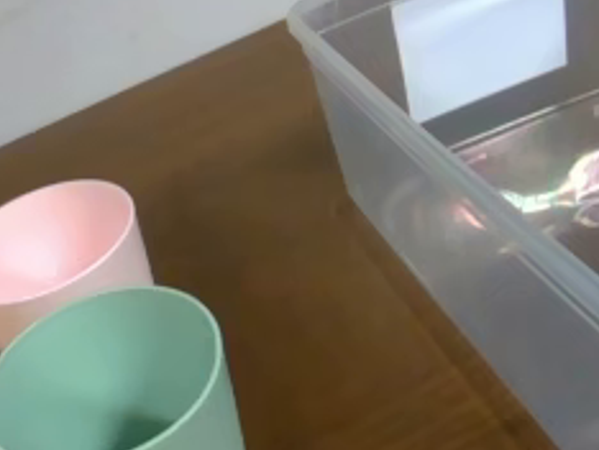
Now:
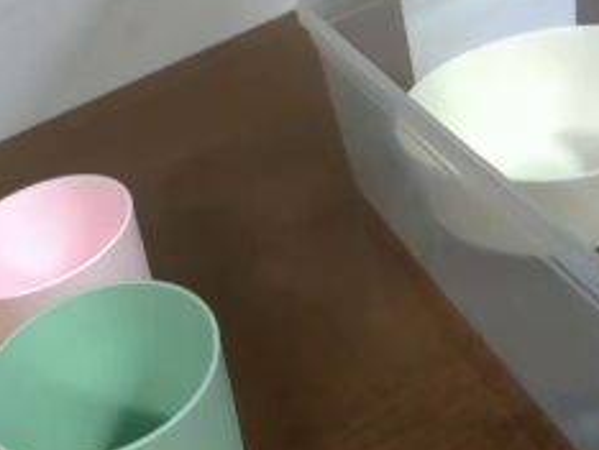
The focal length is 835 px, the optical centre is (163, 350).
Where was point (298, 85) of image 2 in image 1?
[298, 90]
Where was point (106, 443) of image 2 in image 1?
[109, 448]
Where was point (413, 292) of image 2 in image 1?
[413, 297]
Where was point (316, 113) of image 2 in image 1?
[316, 118]
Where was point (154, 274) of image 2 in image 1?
[157, 280]
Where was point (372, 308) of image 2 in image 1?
[372, 312]
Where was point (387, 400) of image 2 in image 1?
[388, 404]
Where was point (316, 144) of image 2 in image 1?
[316, 149]
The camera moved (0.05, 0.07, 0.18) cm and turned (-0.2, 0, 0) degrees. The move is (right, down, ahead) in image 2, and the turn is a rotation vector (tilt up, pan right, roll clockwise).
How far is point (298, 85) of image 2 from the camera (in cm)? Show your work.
Same point in image 1: (298, 90)
Lens distortion: small
Without the rotation = (298, 90) rotated by (0.2, 0, 0) degrees = (298, 87)
Shift in y = 87 - 85 = 2 px, too small to triangulate
Estimated depth ~ 52.2 cm
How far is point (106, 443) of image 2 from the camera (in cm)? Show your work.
Same point in image 1: (109, 448)
Lens distortion: small
Without the rotation = (109, 448) rotated by (0.2, 0, 0) degrees = (109, 445)
Shift in x = 109 - 106 = 3 px, too small to triangulate
Estimated depth ~ 31.0 cm
